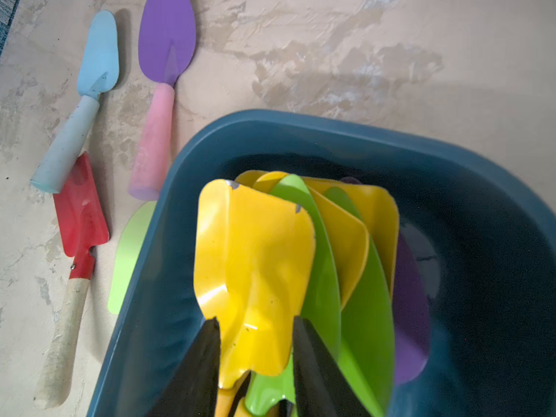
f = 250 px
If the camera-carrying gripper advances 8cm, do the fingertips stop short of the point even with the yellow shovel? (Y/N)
N.
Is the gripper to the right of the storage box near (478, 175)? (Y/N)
N.
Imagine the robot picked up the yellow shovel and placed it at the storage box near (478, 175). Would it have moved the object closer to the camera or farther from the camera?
Closer.
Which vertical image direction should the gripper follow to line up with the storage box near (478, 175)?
Up.
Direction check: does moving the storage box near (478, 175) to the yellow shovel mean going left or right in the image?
Left.
